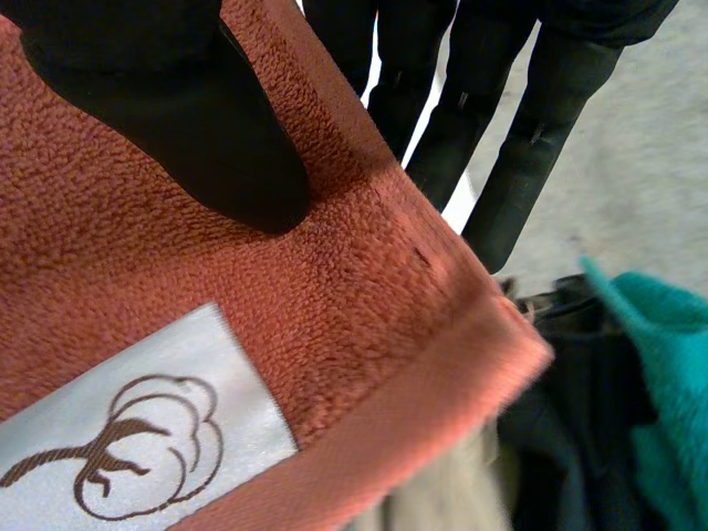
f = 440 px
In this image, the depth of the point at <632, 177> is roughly 19.7 in.
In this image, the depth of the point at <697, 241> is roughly 19.0 in.
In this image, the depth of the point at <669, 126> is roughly 18.6 in.
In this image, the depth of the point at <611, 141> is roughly 19.7 in.
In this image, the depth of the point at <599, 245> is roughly 20.9 in.
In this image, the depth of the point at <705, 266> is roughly 19.0 in.
